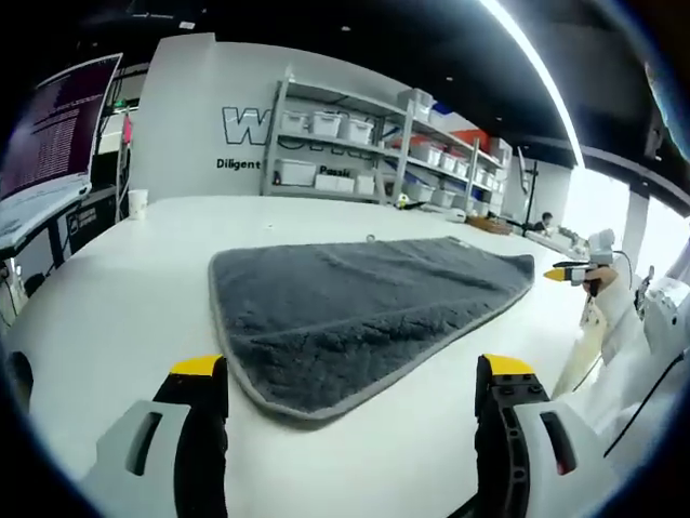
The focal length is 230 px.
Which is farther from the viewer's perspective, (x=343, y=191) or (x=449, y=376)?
(x=343, y=191)

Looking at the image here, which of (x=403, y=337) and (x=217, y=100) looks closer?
(x=403, y=337)

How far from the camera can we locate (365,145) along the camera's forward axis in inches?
87.19

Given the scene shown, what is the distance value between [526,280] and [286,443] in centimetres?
57.6

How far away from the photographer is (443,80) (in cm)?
239.5

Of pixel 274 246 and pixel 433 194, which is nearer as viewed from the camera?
pixel 274 246

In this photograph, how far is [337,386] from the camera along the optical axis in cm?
14.8

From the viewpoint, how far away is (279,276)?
29.5 cm

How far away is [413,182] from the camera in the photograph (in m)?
3.506

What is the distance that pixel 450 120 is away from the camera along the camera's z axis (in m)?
3.424

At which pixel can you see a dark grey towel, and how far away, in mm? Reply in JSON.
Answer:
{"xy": [356, 302], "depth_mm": 265}

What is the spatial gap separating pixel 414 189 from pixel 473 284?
9.946 ft

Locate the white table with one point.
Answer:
[140,292]

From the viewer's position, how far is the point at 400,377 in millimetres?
169

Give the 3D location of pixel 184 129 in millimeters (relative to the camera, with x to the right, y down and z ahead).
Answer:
(-1778, -1423, 1758)

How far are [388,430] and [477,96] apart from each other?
13.914 feet

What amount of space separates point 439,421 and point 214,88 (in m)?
3.015

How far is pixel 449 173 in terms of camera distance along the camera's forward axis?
2.974 meters

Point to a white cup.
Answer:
(136,203)

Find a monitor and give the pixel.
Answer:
(58, 129)

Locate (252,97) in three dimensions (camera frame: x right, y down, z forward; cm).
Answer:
(-108.0, -185.9, 201.4)
